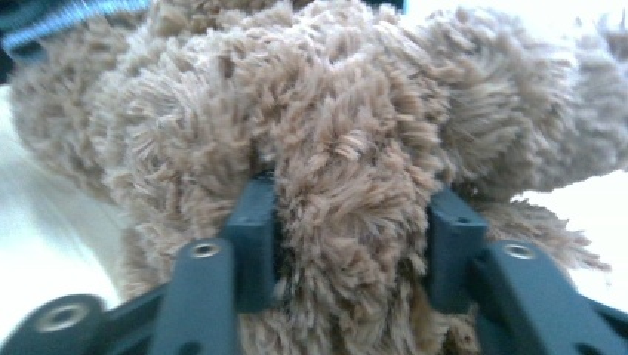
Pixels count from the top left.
[INFO] pixel (48,147) distance from viewpoint (cm): 18.1
[INFO] depth reading for pixel (510,127) (cm): 8.4
[INFO] range pixel (171,215) to pixel (264,58) (cm): 5.5
[INFO] 3D distance between pixel (523,33) and pixel (237,181) (cm): 8.5
